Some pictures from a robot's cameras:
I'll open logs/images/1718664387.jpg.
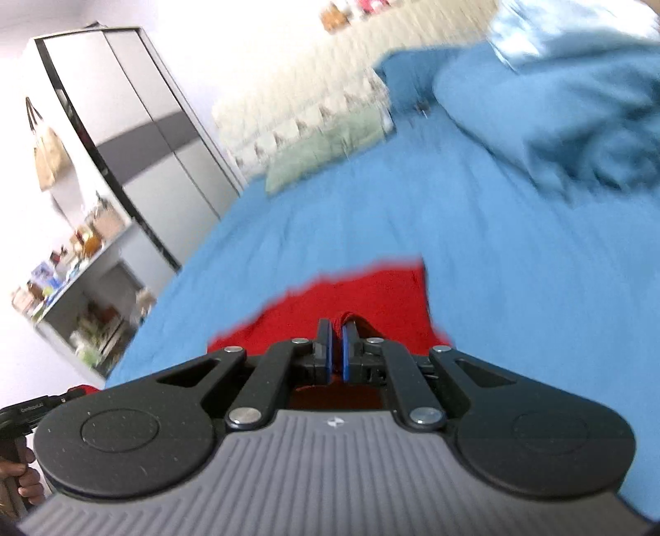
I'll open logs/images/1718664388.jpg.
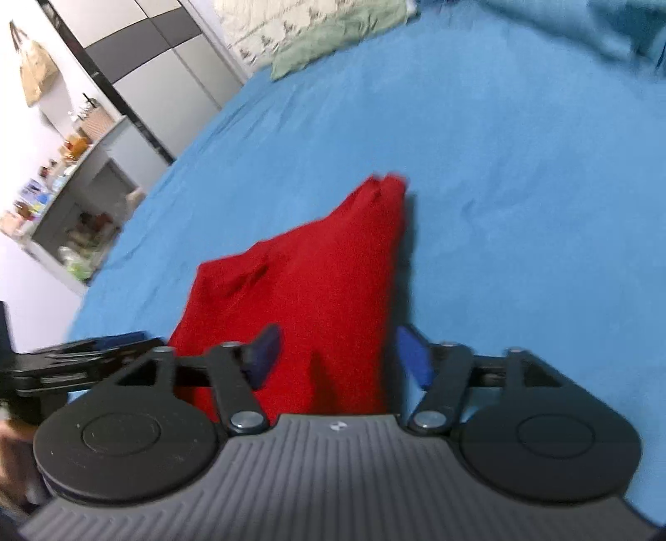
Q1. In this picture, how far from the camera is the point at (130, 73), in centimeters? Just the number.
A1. 95.4

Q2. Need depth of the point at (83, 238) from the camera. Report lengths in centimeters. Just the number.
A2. 100.7

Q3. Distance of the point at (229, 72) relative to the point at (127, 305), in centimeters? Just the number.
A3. 150.7

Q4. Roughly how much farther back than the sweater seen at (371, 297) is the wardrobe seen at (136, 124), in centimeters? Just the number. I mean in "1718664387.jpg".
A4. 89.2

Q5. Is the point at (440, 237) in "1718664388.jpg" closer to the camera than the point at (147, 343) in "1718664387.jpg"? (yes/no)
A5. yes

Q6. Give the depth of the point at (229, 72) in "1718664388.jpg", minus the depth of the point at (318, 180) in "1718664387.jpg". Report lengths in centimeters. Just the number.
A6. 25.1

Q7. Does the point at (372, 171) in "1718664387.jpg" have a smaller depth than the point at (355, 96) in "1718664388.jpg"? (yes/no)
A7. no

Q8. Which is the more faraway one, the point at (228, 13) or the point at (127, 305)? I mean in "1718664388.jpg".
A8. point at (228, 13)

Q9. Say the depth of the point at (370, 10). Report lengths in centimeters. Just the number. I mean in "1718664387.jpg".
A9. 115.0

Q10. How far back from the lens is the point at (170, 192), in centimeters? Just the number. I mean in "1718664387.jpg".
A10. 147.8

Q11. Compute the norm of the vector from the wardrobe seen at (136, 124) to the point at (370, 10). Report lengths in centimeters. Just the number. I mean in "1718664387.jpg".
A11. 140.2

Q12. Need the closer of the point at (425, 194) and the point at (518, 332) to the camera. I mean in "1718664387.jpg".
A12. point at (518, 332)

